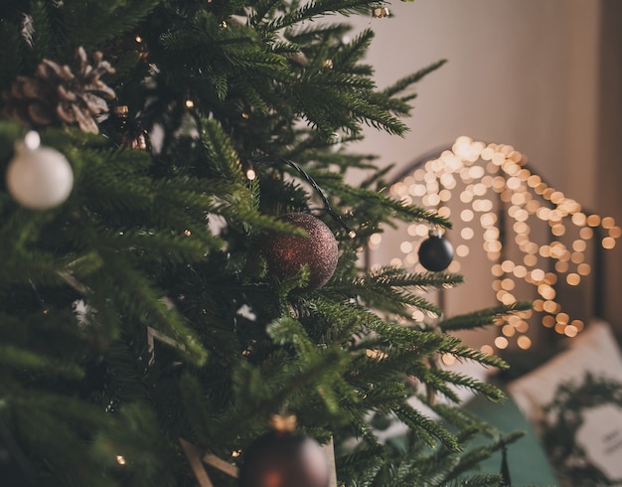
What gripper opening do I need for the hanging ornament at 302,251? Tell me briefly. I'd say 8.0 cm.
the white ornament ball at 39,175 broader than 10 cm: No.
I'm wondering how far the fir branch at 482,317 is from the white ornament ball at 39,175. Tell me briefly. It's about 55.4 cm.
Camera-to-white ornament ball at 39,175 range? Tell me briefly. Approximately 63.7 cm.
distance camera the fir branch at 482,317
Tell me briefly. Close to 97.8 cm.
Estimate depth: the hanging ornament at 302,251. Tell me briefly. Roughly 85.5 cm from the viewpoint.
